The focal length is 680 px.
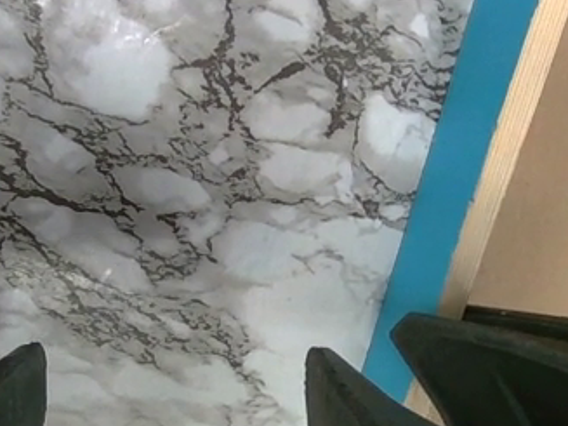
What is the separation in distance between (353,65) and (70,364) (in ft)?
0.35

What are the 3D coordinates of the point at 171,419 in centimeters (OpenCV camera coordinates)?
(-3.3, 6.0, 19.1)

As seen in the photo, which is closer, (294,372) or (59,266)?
(59,266)

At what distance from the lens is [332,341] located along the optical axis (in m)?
0.22

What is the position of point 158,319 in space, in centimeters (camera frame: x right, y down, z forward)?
(-3.3, 2.8, 17.7)

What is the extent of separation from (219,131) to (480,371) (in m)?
0.10

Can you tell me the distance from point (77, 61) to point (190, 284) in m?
0.07

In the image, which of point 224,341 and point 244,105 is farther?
point 224,341

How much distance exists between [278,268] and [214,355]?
0.03 meters

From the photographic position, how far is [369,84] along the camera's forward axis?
0.19 meters

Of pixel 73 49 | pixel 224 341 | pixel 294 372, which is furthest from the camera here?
pixel 294 372

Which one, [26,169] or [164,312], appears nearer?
[26,169]

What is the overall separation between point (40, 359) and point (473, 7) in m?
0.15

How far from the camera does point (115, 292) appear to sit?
166 mm

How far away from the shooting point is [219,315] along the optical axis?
0.618 ft

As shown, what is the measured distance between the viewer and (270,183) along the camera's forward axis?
18.3cm

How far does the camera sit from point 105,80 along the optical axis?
0.482 feet

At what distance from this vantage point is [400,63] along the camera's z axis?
0.642 ft

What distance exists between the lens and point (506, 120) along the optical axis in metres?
0.20

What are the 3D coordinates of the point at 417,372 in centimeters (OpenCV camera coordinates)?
(4.1, 5.0, 21.2)

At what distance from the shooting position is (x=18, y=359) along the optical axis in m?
0.13

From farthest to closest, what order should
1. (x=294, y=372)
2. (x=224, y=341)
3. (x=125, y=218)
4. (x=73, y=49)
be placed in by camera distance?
(x=294, y=372) > (x=224, y=341) > (x=125, y=218) > (x=73, y=49)

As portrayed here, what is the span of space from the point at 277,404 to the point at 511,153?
10.3cm
